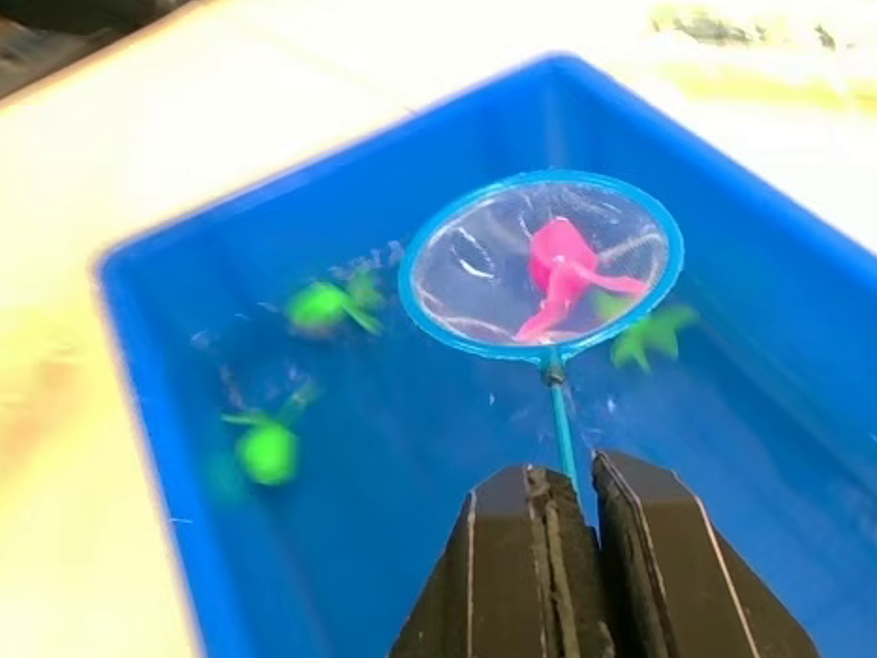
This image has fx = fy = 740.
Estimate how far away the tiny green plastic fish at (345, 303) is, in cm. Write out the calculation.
Actual size ~ 4.0 cm
Edge pixels: (287, 305), (383, 302)
Apparent size = sqrt((383 - 287)**2 + (305 - 302)**2) = 96 px
Distance from the camera = focal length * actual size / apparent size = 740 * 4.0 / 96 = 30.8 cm
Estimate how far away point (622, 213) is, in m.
0.193
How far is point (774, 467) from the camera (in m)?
0.224
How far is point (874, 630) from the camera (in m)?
0.191
